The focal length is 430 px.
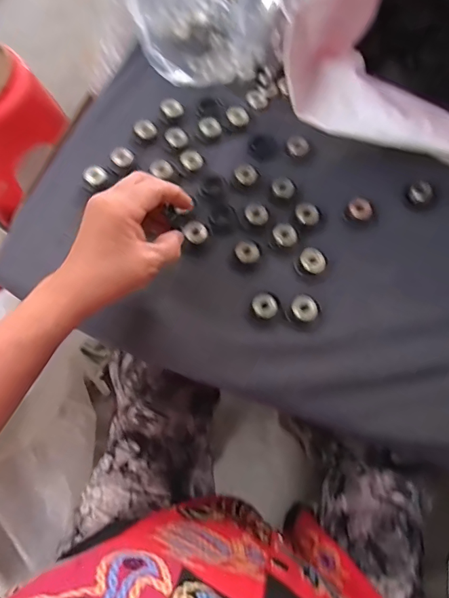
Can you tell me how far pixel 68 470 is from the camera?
0.683m

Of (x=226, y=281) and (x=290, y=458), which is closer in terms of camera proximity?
(x=226, y=281)

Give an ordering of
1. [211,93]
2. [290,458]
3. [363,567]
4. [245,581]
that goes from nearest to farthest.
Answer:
[245,581], [363,567], [211,93], [290,458]

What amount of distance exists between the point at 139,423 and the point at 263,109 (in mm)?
387

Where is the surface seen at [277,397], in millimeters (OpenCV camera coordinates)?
(47, 88, 381)

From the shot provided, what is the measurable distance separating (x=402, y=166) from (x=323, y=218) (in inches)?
4.10

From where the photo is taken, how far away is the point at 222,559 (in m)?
0.332

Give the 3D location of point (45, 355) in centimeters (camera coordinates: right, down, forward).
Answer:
(-14.2, 4.5, 34.0)

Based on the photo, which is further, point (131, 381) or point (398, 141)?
point (131, 381)

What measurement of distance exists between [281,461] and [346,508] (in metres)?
0.366

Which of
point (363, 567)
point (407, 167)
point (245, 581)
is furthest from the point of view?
point (407, 167)

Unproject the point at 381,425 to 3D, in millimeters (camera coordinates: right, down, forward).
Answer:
(132, 106, 360)

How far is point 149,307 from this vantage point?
408 mm

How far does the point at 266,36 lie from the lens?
50.0 centimetres

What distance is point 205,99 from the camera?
0.515 meters

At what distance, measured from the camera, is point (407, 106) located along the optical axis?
40.8 centimetres

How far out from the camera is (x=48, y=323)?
314mm

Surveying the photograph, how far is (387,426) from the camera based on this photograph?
0.360 metres

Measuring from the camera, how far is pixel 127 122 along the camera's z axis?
52.1 centimetres

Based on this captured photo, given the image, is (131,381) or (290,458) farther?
(290,458)

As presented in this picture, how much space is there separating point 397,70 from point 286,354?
0.367 meters

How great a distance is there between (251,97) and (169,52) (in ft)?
0.404

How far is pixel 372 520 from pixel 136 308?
0.978 ft
